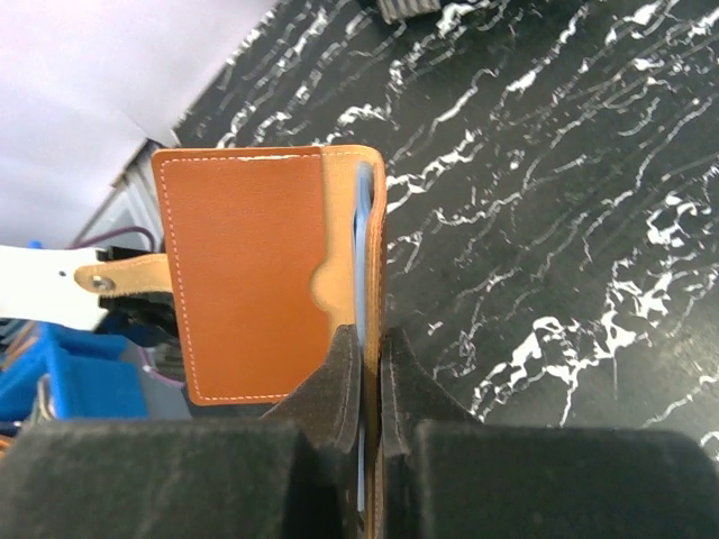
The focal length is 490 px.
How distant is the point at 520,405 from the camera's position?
0.383 meters

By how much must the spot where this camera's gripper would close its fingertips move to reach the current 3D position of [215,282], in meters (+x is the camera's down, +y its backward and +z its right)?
(-0.016, -0.035, -0.058)

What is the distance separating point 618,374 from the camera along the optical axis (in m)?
0.353

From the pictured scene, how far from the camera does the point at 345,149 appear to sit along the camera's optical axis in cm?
17.3

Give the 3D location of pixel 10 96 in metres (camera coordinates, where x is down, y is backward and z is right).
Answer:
(-0.209, -0.601, -0.420)

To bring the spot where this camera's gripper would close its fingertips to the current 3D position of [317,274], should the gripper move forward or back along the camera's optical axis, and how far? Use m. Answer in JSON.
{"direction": "forward", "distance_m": 0.038}

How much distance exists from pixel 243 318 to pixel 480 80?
1.279 ft

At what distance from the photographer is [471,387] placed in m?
0.407

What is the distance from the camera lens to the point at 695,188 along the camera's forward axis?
1.167ft

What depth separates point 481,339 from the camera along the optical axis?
413mm

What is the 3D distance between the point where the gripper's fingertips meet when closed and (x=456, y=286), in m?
0.300

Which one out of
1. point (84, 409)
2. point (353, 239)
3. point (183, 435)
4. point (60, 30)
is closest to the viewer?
point (183, 435)

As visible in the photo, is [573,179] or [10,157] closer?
[573,179]

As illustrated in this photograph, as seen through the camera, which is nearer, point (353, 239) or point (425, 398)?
point (425, 398)

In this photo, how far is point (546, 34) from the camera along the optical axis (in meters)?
0.452

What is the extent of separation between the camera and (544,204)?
41.3 cm

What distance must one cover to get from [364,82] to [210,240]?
43.1 centimetres

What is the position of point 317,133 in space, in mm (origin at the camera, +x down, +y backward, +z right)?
(-160, -574, -49)

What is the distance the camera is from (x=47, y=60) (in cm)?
59.3

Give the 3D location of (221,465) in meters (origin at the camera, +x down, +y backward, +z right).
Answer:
(0.013, -0.032, -0.009)

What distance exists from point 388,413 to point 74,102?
0.719 metres

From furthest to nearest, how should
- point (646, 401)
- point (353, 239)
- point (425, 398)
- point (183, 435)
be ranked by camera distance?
point (646, 401) > point (353, 239) > point (425, 398) > point (183, 435)

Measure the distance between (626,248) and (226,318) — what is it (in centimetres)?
31.9

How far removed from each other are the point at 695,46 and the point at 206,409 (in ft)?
1.964

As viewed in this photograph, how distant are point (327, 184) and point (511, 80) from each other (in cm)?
35.8

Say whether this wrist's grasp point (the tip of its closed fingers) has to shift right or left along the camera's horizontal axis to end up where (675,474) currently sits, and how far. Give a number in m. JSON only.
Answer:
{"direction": "right", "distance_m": 0.016}

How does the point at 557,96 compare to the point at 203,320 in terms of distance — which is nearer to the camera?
the point at 203,320
